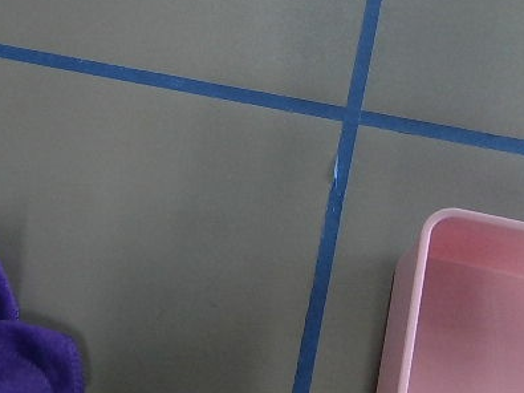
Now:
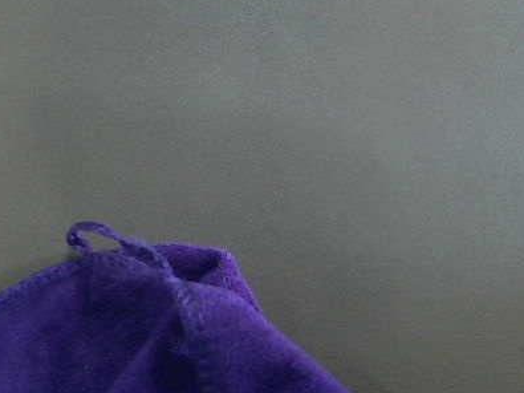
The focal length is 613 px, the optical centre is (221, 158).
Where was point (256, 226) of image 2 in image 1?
[19, 232]
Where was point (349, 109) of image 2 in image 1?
[83, 167]
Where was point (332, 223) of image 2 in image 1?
[62, 233]
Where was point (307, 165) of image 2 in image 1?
[53, 199]
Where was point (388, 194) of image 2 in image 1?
[96, 218]
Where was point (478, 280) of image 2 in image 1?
[140, 271]
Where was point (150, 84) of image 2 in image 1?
out of view
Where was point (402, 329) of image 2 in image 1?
[91, 296]
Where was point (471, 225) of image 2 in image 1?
[142, 238]
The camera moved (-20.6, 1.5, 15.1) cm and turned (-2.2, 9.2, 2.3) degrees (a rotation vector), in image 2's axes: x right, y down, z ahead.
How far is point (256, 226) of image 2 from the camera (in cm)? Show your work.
In image 1: (19, 232)
Lens distortion: small
Without the rotation = (19, 232) rotated by (2.2, -9.2, -2.3) degrees = (-93, 223)
Disparity in x = -93 - 256 = -349 px
Pixels from centre = -93 - 221 = -314 px
Depth = (focal length · move right - pixels from centre · move ahead) / disparity = (613 · (-20.6) - (-314) · 15.1) / (-349) = (-12627.8 - (-4741.4)) / (-349) = -7886.4 / (-349) = 22.6 cm
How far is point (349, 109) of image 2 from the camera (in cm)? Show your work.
In image 1: (83, 167)
Lens distortion: small
Without the rotation = (83, 167) rotated by (2.2, -9.2, -2.3) degrees = (-25, 151)
Disparity in x = -25 - 349 = -374 px
Pixels from centre = -25 - 221 = -246 px
Depth = (focal length · move right - pixels from centre · move ahead) / disparity = (613 · (-20.6) - (-246) · 15.1) / (-374) = (-12627.8 - (-3714.6)) / (-374) = -8913.2 / (-374) = 23.8 cm
